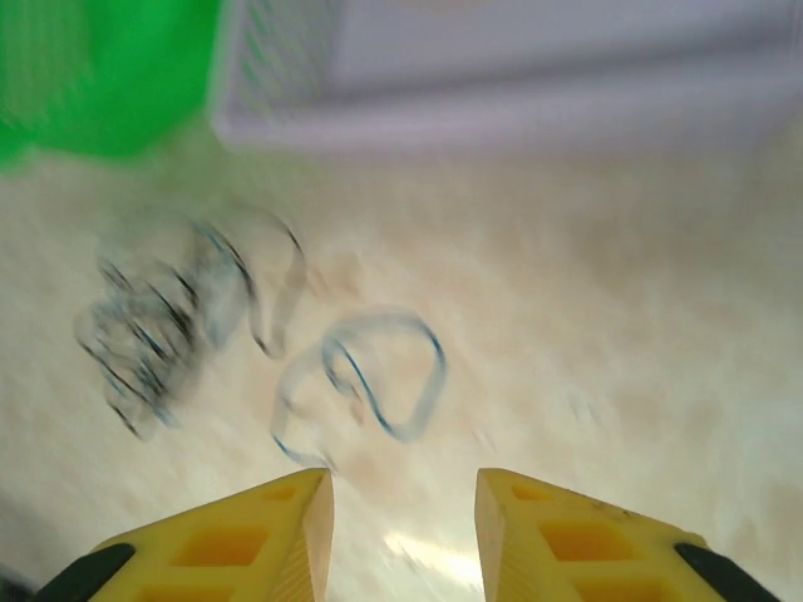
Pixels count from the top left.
Give the horizontal offset in the image from the fingertips to the green plastic basket located at x=102, y=74. In centimeters, please. Round it. Tell me briefly.
Should be 17 cm to the left.
wrist cam says up or down from the tool axis for the green plastic basket located at x=102, y=74? Tell me briefly.
Move up in the image.
Moving forward 10 cm along where it's aimed, does the hand stay short of the green plastic basket located at x=102, y=74?
yes
